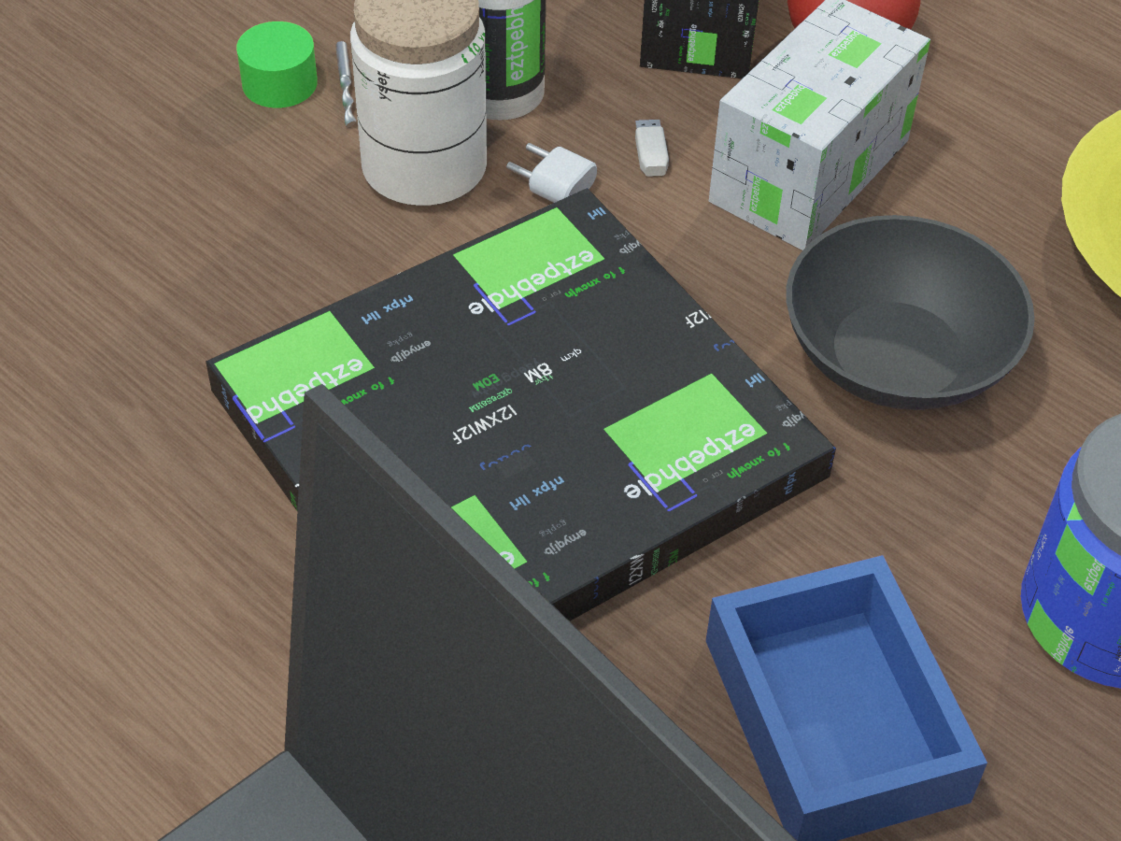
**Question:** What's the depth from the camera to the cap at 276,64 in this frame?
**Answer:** about 1065 mm

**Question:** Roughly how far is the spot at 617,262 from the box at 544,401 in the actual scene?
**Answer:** about 103 mm

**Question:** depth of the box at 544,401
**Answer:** about 916 mm

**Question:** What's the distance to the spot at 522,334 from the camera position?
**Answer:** about 943 mm

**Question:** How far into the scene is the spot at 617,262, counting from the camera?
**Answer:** about 976 mm

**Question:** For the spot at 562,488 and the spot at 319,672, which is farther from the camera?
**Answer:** the spot at 562,488

